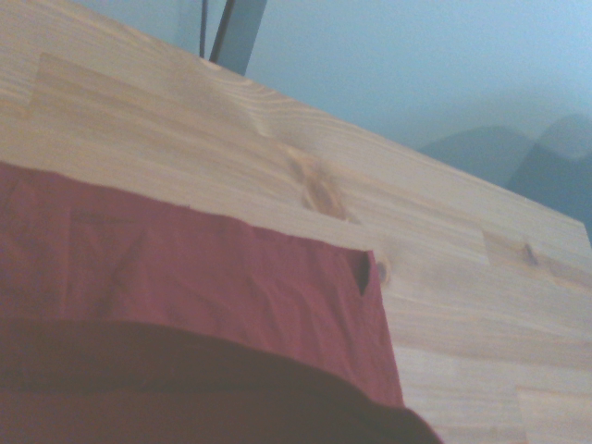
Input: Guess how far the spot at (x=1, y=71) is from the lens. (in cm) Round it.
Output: The depth is 25cm.
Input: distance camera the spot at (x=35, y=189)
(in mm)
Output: I'd estimate 234mm.
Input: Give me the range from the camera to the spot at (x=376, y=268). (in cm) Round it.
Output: The camera is 33cm from the spot at (x=376, y=268).
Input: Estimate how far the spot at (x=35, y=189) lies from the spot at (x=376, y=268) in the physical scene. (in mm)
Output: Looks like 185mm.
